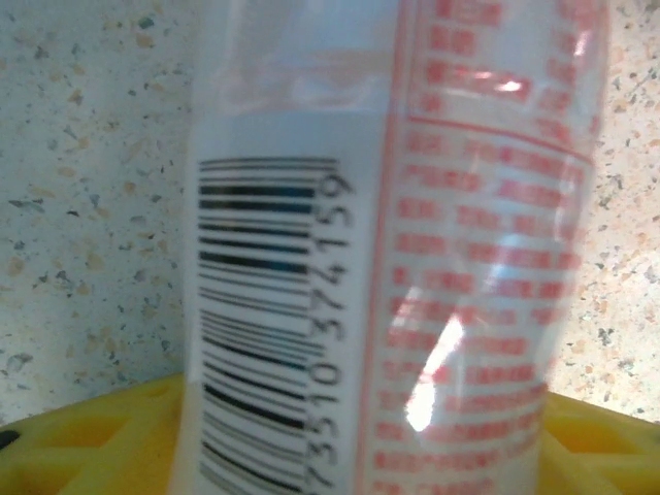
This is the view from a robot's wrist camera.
- Can you tell how far point (621,312) is from the camera? Answer in centimeters. A rough figure will do. Return JSON.
- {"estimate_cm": 10}
- Distance of the red-labelled bottle at (392,258) from the lens? Answer in centimeters. A rough figure will do. Return JSON.
- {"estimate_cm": 5}
- In this picture, how far from the camera is point (134,373)? Answer in centimeters. A rough figure will do. Return JSON.
- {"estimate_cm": 9}
- What's the depth to point (28,222)? Answer in centimeters. A rough figure will do. Return JSON.
- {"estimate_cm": 8}
- Depth comparison between point (415,362) and point (112,263): which is farther? Return JSON.
- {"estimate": "point (112,263)"}
- For this image, is point (29,194) less than 4.1 centimetres away from the camera? Return JSON.
- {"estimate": false}
